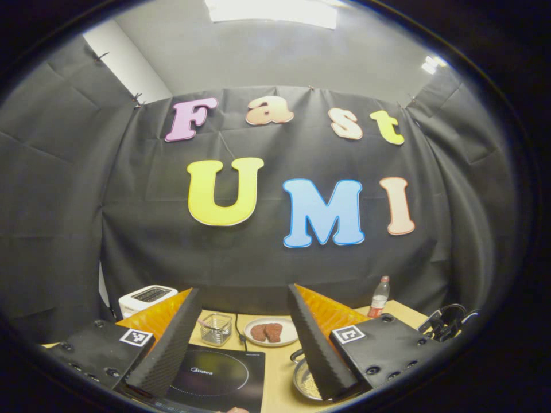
Q: Find the depth of the surface at (194,233). Use a full sentence.
A: In camera coordinates, the surface at (194,233) has a depth of 69.2 cm.
Q: What depth does the camera see the surface at (297,280) at? Use a full sentence.
A: The surface at (297,280) is at a depth of 69.8 cm.
Q: Depth to the surface at (310,89), please. Use a full sentence.
A: From where the picture was taken, the surface at (310,89) is about 102.4 cm away.
Q: From where the camera sits, does the surface at (134,105) lie nearer than the surface at (308,195)?
A: no
